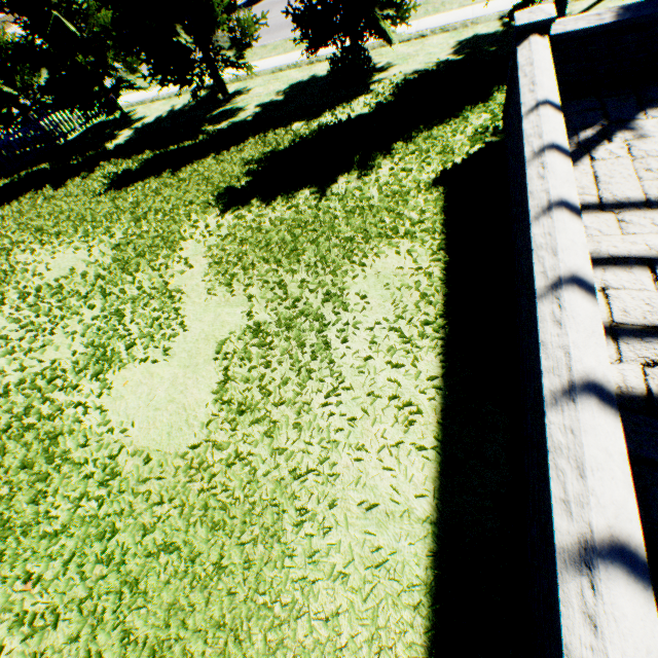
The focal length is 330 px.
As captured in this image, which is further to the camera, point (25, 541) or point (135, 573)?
point (25, 541)

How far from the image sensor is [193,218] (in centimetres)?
674

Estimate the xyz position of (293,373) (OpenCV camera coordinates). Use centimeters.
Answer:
(-40, 50, 371)

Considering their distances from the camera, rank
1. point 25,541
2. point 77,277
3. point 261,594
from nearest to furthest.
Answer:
point 261,594 → point 25,541 → point 77,277

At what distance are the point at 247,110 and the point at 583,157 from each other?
36.9 feet

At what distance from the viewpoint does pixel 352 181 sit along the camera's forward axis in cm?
612

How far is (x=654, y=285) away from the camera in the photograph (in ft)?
9.64

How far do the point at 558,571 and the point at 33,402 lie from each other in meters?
5.93

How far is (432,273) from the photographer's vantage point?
13.4ft

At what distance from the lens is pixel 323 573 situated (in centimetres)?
254

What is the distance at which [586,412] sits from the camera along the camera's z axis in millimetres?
1810

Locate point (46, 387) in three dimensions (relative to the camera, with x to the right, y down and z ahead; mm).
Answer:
(-3920, 807, 4570)

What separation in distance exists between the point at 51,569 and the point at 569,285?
5040 mm

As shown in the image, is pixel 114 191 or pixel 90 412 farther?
pixel 114 191

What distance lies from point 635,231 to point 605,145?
1.52m

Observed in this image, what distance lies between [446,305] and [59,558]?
4.59 m

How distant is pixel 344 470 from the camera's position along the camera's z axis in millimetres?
2945

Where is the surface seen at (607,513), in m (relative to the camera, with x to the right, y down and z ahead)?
(1.32, 0.88, 1.56)

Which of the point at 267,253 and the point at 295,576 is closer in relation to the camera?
the point at 295,576

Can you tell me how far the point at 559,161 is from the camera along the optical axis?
293cm

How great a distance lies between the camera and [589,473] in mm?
1662

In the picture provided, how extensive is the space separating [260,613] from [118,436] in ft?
8.26

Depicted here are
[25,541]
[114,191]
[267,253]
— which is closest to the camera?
[25,541]
